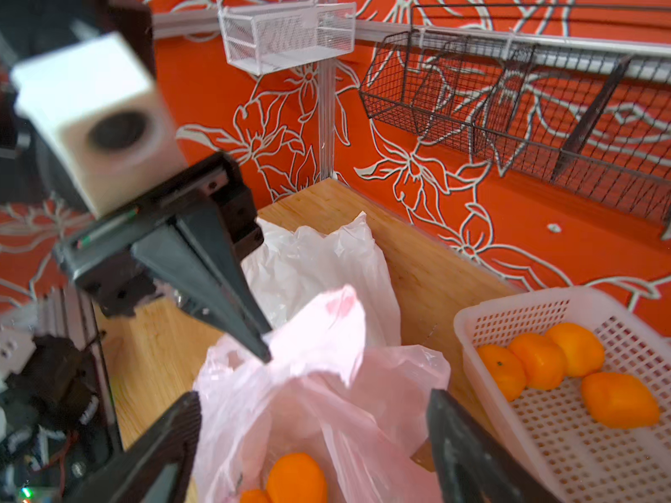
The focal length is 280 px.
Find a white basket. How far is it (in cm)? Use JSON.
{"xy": [277, 37], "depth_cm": 53.7}
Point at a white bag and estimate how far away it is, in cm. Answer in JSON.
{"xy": [302, 263], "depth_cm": 58.0}
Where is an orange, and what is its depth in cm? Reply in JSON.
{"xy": [619, 401], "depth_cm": 36.9}
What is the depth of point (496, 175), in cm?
57.1
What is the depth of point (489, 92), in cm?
50.9
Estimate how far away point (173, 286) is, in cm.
13.0
